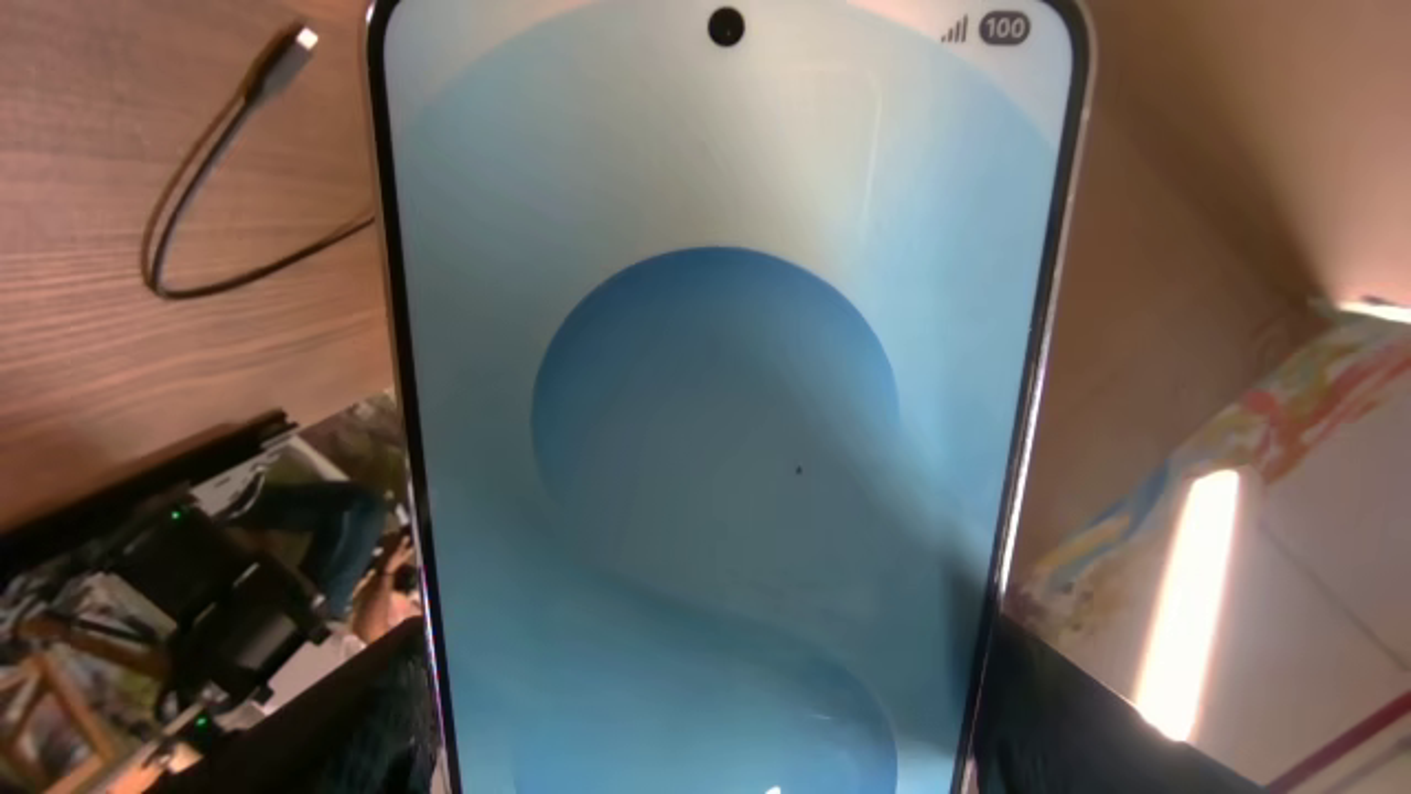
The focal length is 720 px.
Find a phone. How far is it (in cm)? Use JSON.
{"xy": [728, 195], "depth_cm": 7.5}
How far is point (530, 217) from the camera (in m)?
0.075
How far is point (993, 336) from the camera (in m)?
0.079
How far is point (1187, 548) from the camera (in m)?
2.045
